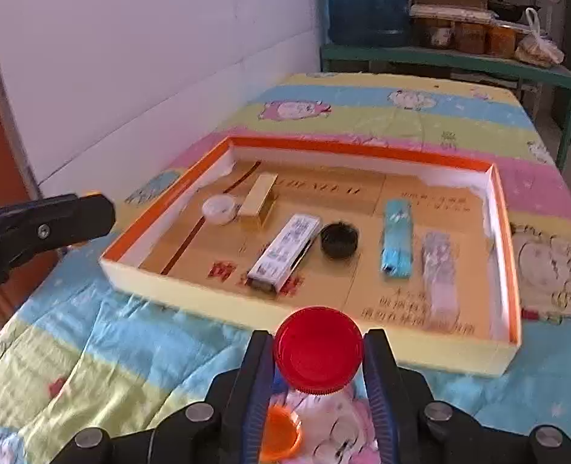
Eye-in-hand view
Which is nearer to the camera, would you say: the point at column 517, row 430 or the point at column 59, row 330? I'd say the point at column 517, row 430.
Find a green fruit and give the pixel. This photo doesn't show any green fruit.
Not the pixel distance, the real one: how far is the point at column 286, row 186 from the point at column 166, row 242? I'd say 13.3 cm.
